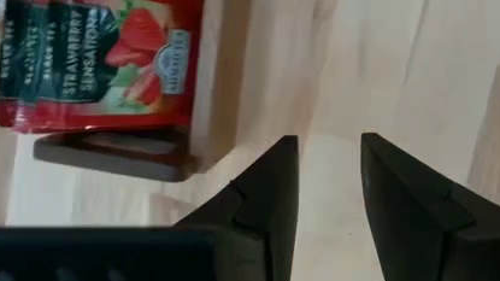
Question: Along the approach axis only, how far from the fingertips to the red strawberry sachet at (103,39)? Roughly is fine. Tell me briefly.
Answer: The gripper's remaining advance to be level with the red strawberry sachet at (103,39) is 3in.

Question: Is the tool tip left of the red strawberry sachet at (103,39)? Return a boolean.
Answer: False

